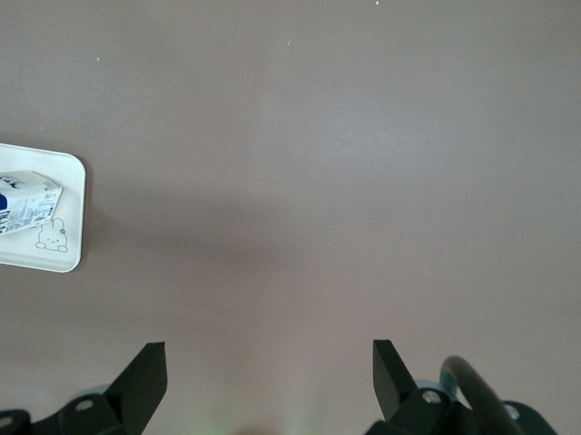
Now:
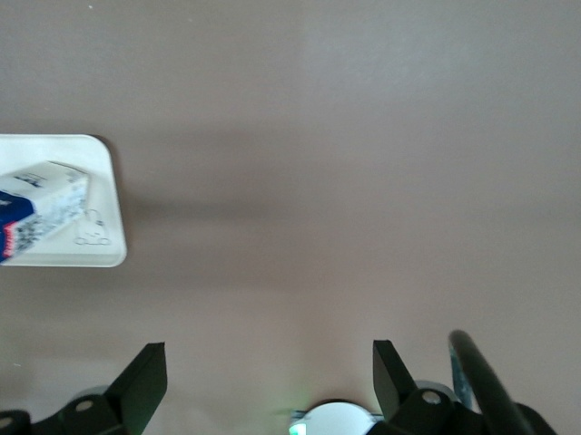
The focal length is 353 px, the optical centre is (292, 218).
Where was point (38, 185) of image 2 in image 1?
[16, 186]
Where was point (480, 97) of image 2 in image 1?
[395, 174]
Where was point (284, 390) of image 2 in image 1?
[203, 421]
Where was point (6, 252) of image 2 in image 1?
out of view
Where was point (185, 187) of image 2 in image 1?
[145, 211]
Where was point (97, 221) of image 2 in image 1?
[61, 229]
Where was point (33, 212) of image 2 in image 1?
[6, 207]
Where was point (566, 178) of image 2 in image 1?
[462, 250]
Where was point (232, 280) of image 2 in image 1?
[171, 302]
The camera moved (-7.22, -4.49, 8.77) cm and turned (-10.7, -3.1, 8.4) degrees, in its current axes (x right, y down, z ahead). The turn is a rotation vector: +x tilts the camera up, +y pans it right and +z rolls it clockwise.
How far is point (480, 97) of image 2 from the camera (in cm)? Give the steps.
Match in image 1: (395, 174)
Lens distortion: small
With the camera's turn undone = (395, 174) rotated by (10.7, 3.1, -8.4) degrees = (408, 86)
Shift in x = 408 - 480 = -72 px
Pixels from centre = 408 - 292 = 116 px
Depth = (focal length * move right - pixels from centre * move ahead) / shift = (353 * (-7.22) - 116 * 8.77) / (-72) = (-2548.66 - 1017.32) / (-72) = -3565.98 / (-72) = 49.5 cm
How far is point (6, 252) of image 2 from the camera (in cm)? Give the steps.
Match in image 1: out of view, so can't triangulate
Depth by eye ≈ 41.9 cm
